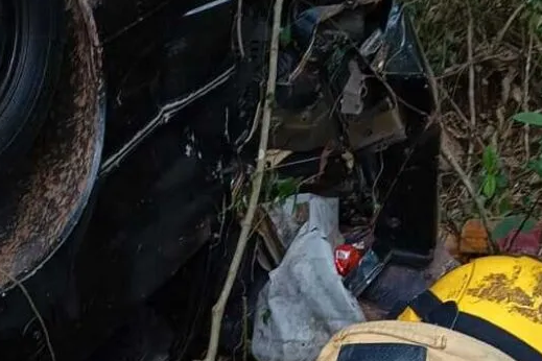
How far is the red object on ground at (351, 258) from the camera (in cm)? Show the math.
Edges: (343, 243), (343, 277)
Real span ~ 11.5 cm
Apparent span = 277 - 243 = 34 px
Focal length ~ 940 px
Distance = focal length * real span / apparent span = 940 * 11.5 / 34 = 317.9 cm
